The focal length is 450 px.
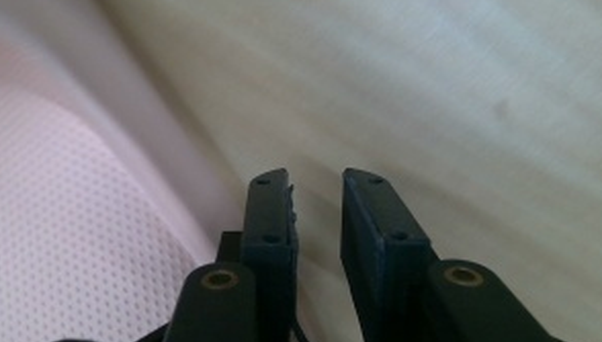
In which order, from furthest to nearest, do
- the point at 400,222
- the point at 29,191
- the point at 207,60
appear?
the point at 207,60 → the point at 29,191 → the point at 400,222

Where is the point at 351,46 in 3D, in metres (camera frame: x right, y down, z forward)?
(0.014, -0.034, 0.122)

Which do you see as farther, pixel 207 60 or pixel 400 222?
pixel 207 60

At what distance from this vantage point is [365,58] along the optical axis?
0.122 m

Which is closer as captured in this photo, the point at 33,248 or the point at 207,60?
the point at 33,248

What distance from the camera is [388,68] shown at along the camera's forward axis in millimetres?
123

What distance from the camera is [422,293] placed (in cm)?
7.2

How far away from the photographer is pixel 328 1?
122 millimetres

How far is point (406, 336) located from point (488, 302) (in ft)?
0.057

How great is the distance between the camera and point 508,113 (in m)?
0.123

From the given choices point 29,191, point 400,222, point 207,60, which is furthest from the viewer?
point 207,60

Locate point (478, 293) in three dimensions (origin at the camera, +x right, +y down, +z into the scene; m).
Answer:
(0.026, 0.018, 0.066)

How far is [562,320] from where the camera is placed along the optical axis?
0.125 metres

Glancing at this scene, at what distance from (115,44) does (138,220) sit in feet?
0.146

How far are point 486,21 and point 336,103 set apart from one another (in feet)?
0.151

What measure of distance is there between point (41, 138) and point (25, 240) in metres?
0.025

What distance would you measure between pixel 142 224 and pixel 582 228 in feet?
0.379

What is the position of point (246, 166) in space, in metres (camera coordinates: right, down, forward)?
(-0.015, -0.001, 0.120)

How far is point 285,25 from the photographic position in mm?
122

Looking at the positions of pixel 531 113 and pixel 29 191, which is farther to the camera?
pixel 531 113

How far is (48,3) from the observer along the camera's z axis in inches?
3.66

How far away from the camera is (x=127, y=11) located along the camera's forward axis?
12.1 centimetres
